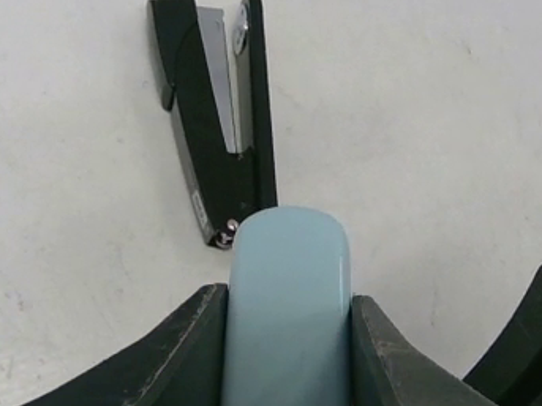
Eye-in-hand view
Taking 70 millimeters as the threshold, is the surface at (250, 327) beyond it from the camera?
yes
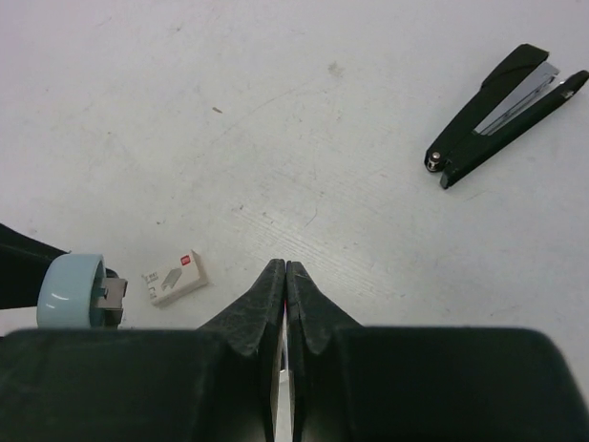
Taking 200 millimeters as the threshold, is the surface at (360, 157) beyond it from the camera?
yes
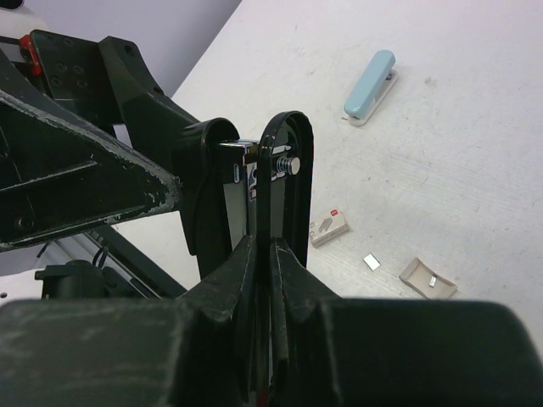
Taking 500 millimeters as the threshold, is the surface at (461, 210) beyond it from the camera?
no
